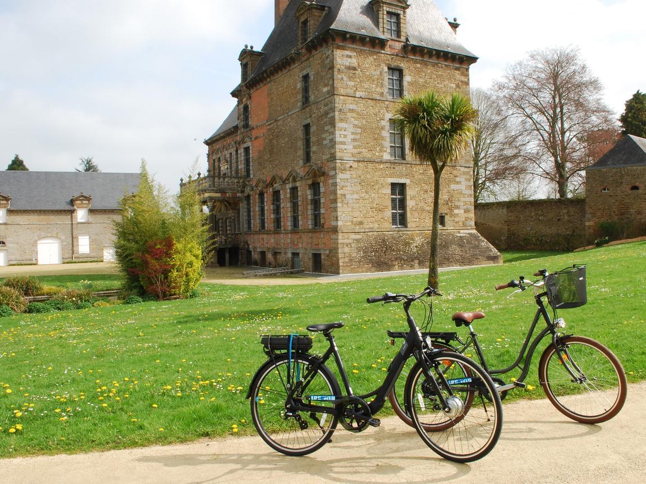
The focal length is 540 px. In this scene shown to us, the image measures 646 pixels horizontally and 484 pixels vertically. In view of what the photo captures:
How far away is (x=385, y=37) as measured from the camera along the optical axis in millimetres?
23855

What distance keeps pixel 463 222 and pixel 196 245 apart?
13.5m

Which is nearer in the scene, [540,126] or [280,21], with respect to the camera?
[280,21]

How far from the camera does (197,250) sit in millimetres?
18421

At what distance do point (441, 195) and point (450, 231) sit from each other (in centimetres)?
174

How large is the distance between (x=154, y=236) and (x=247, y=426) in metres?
14.3

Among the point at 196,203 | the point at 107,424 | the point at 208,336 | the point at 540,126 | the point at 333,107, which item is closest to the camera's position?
the point at 107,424

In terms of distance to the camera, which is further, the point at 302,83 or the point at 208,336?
the point at 302,83

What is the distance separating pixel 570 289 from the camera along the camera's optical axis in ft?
14.8

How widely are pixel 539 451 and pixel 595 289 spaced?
8016mm

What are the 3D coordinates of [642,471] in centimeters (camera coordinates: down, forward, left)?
(153, 354, -212)

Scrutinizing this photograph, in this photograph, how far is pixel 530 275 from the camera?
14746 mm

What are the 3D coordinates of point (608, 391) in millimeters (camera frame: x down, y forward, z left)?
(1243, 4455, -2377)

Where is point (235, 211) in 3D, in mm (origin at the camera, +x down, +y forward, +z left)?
(-1919, 34290, 5466)

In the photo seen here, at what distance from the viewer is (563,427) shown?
14.6ft

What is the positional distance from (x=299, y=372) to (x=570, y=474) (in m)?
2.02

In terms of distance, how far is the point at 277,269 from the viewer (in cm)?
2643

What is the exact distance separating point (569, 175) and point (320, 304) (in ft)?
102

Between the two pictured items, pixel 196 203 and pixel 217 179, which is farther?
pixel 217 179

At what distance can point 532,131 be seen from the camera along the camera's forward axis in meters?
38.5

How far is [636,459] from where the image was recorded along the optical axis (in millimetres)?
3741

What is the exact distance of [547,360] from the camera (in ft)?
15.4

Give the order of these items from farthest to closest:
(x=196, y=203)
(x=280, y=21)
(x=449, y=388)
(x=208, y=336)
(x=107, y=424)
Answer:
(x=280, y=21)
(x=196, y=203)
(x=208, y=336)
(x=107, y=424)
(x=449, y=388)
